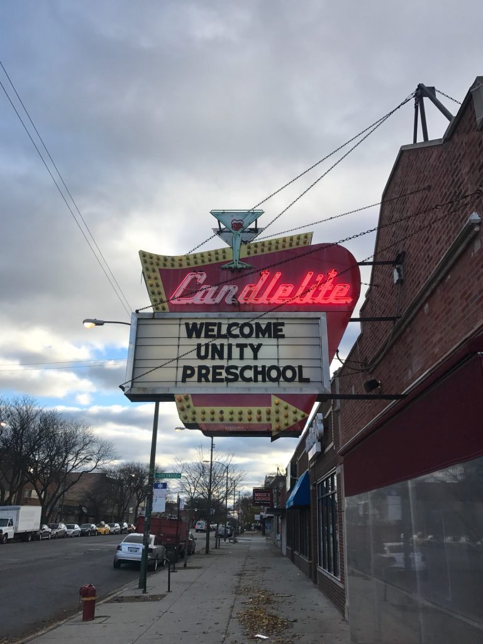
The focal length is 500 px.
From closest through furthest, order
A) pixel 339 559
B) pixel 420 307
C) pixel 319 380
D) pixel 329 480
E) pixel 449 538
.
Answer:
pixel 449 538, pixel 420 307, pixel 319 380, pixel 339 559, pixel 329 480

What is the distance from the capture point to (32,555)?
25.7 meters

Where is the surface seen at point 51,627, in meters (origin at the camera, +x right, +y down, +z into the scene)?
(-3.61, 5.83, 9.52)

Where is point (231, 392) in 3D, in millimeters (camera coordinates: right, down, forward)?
(-151, 1033, 7297)

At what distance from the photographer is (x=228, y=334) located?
25.5 ft

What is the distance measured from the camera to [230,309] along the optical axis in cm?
795

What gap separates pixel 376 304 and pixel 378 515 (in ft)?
10.9

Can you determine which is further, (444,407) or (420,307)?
(420,307)

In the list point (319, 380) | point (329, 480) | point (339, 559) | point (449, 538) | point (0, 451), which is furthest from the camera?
point (0, 451)

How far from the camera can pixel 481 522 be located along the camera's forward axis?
3.97 meters

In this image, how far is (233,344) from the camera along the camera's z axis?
25.3 ft

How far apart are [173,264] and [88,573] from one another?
16172mm

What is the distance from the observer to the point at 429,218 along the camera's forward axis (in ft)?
19.8

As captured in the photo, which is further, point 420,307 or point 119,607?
point 119,607

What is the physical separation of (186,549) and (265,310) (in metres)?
19.3

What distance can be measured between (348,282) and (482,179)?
3114mm

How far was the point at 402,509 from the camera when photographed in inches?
237

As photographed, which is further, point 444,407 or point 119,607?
point 119,607

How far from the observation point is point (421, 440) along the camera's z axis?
17.9 feet

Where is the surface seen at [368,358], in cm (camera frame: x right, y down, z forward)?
(219, 63, 859)

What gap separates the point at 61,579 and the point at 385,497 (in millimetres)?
14343

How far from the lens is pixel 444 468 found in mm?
4770

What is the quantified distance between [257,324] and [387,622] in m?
4.41
